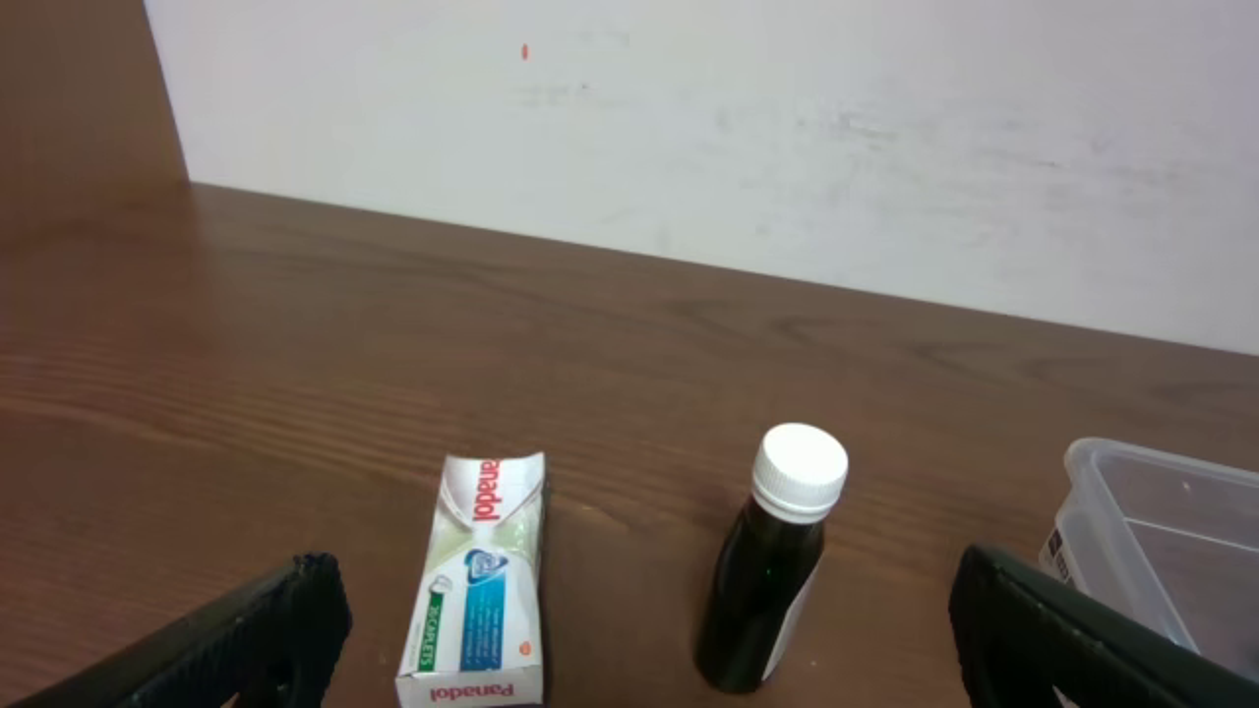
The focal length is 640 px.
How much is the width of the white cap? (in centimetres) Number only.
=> 2.8
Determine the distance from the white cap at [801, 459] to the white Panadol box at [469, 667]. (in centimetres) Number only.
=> 13.7
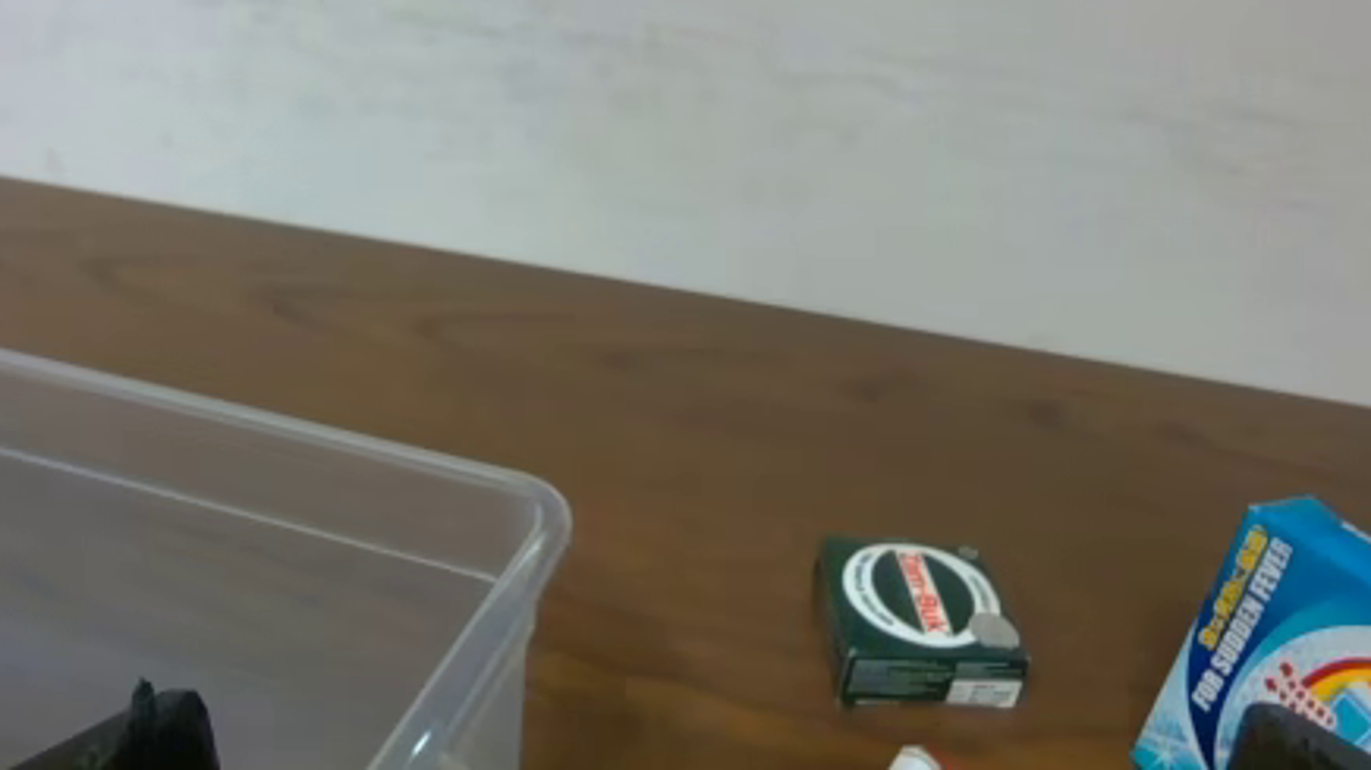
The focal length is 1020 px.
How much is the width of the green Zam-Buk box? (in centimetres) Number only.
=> 6.3
